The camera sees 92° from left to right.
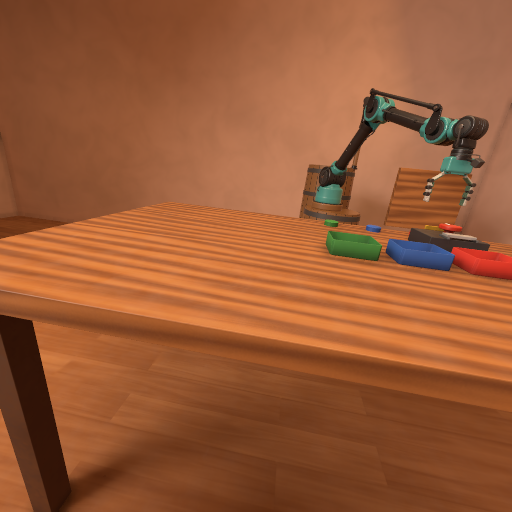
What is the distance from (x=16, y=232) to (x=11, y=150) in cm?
122.9

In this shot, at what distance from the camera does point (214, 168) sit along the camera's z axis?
2871 mm

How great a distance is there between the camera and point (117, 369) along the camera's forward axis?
1153 mm

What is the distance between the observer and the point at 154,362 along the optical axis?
47.85 inches

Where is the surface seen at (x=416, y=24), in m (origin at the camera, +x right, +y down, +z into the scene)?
(1.438, -2.074, 2.218)

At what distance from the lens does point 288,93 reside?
2.529 metres

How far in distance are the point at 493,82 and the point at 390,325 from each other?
126.54 inches

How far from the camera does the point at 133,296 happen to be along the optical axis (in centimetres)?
37.6

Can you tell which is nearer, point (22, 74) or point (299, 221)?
point (299, 221)

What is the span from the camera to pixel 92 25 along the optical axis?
2.597m

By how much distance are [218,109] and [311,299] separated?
283.4 cm

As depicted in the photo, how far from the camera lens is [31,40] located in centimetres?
273.0

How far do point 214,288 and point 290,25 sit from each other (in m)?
2.986

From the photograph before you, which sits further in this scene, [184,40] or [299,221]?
[184,40]

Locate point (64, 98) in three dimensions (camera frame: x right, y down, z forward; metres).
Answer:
(-2.222, -1.827, 2.873)

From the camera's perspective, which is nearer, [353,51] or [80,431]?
[80,431]

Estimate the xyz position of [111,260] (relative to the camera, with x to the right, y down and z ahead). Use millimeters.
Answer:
(-289, 9, 495)

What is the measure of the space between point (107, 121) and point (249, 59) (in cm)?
175.8

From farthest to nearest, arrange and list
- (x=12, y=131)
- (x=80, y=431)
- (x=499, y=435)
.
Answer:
(x=12, y=131), (x=499, y=435), (x=80, y=431)

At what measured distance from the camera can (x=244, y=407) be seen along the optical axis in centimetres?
103.6

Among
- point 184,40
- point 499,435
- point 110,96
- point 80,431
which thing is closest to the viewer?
point 80,431

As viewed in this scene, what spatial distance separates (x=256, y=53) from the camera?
246.2cm

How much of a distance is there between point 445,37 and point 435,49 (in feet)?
0.349
